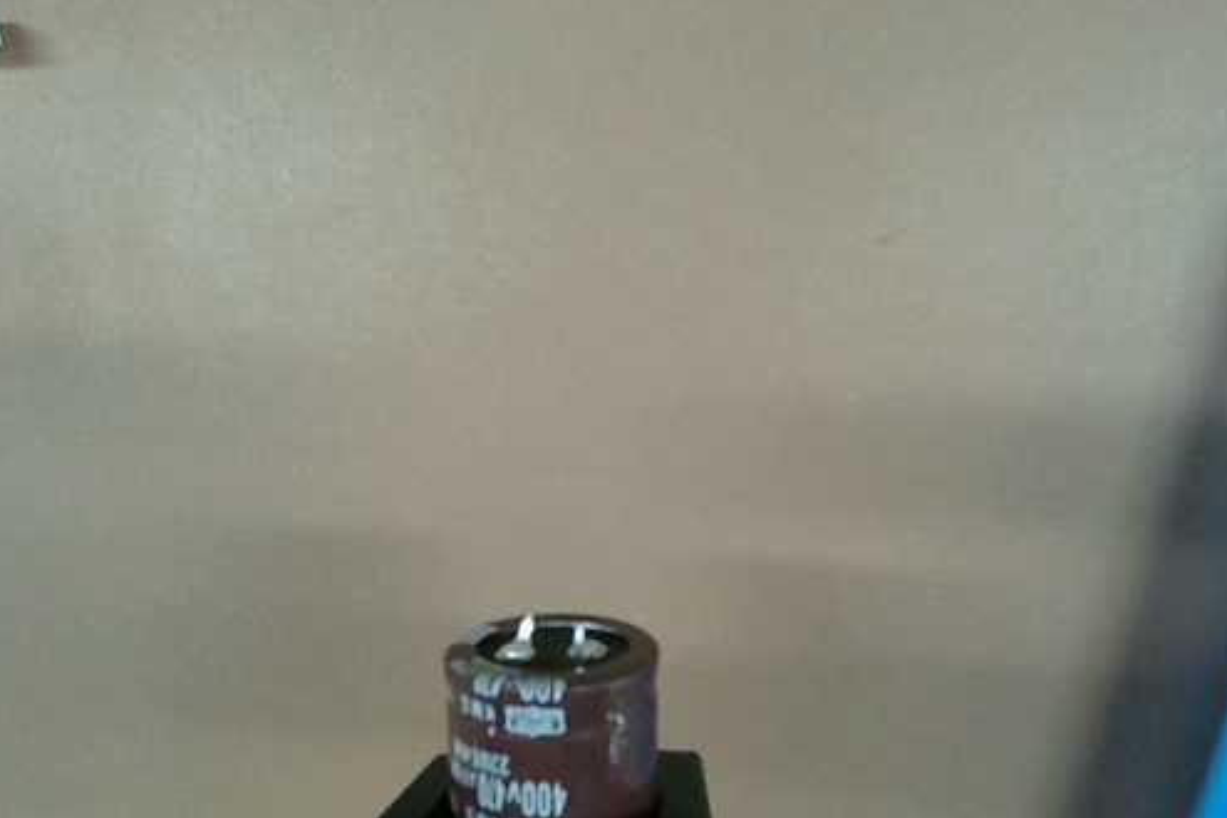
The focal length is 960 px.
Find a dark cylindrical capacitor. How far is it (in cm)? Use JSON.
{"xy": [551, 690], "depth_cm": 12.2}
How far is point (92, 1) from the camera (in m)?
0.239
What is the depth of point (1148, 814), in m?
0.263
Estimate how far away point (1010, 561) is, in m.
0.252
